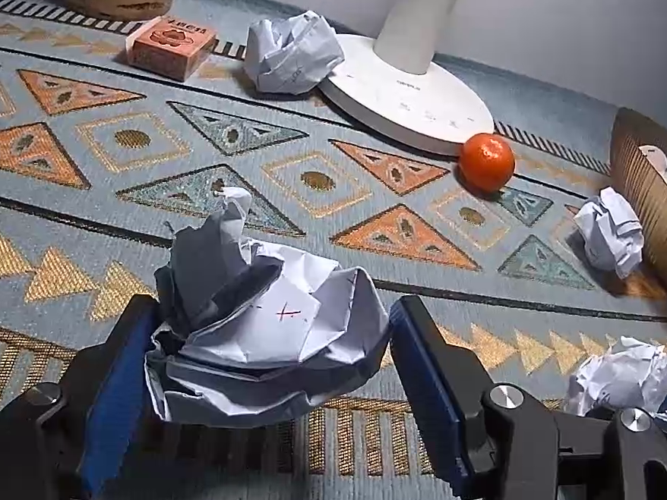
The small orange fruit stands 31 mm high.
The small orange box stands 20 mm high.
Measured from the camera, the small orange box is 277 mm away.
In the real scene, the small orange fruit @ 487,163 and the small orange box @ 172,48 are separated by 210 mm, point to point.
